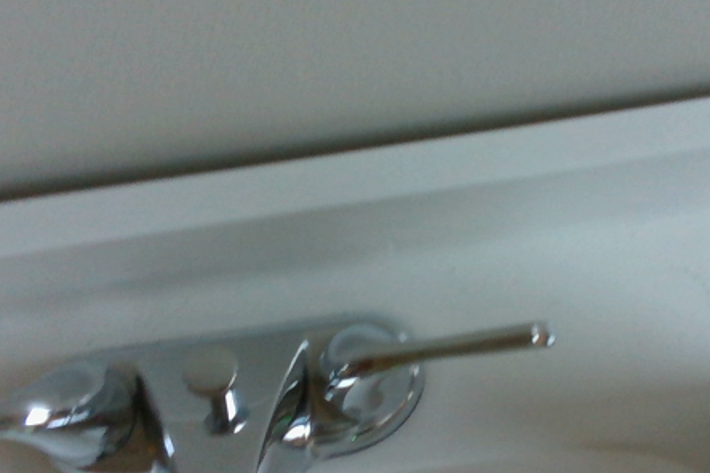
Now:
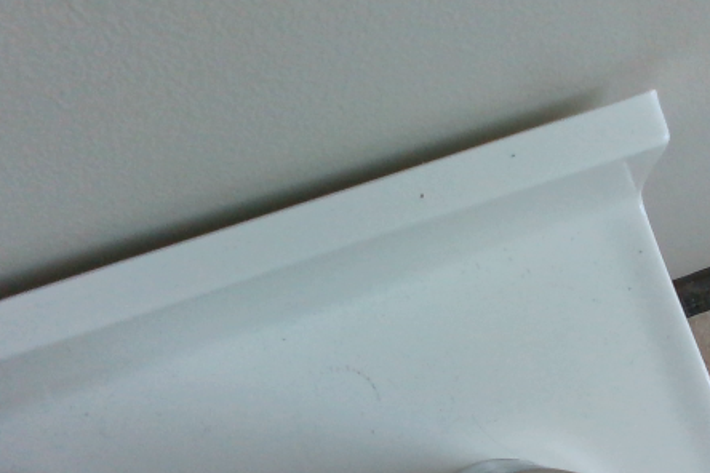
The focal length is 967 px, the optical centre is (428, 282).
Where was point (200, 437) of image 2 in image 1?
[546, 309]
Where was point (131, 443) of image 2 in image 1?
[485, 304]
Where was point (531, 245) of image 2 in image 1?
out of view
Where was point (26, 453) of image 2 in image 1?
[393, 295]
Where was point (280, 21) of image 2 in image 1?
out of view
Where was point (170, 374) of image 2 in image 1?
[526, 250]
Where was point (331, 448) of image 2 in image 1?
[662, 341]
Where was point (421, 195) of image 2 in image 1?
out of view
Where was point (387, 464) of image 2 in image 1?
out of view
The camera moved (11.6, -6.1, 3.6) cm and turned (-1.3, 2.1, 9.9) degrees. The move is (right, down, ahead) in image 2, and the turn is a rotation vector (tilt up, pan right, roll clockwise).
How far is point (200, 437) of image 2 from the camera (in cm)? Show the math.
Match in image 1: (546, 309)
Lens distortion: small
Corrected for the turn = (546, 309) rotated by (1.3, -2.1, -9.9) degrees = (511, 270)
Shift in x = 511 - 200 = 311 px
Pixels from centre = 511 - 428 = 83 px
Depth = (focal length · move right - pixels from centre · move ahead) / shift = (967 · 11.6 - 83 · 3.6) / 311 = (11217.2 - 298.8) / 311 = 10918.4 / 311 = 35.1 cm
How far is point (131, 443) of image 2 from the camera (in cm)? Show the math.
Match in image 1: (485, 304)
Lens distortion: small
Corrected for the turn = (485, 304) rotated by (1.3, -2.1, -9.9) degrees = (451, 275)
Shift in x = 451 - 131 = 320 px
Pixels from centre = 451 - 428 = 23 px
Depth = (focal length · move right - pixels from centre · move ahead) / shift = (967 · 11.6 - 23 · 3.6) / 320 = (11217.2 - 82.8) / 320 = 11134.4 / 320 = 34.8 cm
